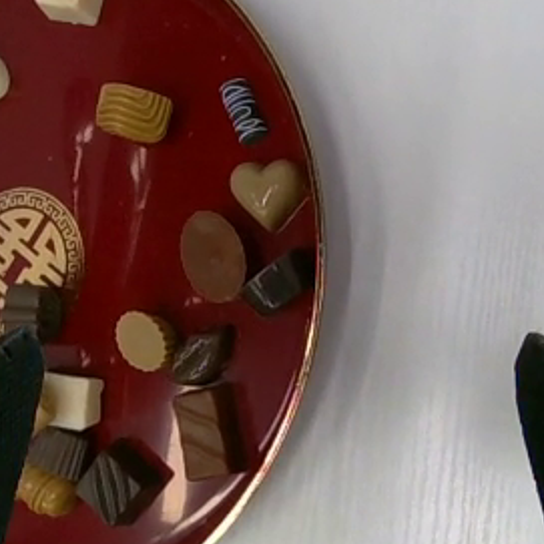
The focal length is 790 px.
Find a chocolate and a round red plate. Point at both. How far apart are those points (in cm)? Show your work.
Chocolate: pixel (290, 276), depth: about 28.1 cm
Round red plate: pixel (173, 37), depth: about 33.1 cm
Difference in the image plane: about 11.1 cm
Depth difference = 33.1 - 28.1 = 5.0 cm
Total distance = sqrt(difference in the image plane^2 + depth difference^2) = sqrt(11.1^2 + 5.0^2) = 12.2 cm
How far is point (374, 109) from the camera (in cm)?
30.1
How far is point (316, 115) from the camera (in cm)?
30.9
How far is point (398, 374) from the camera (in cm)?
29.0
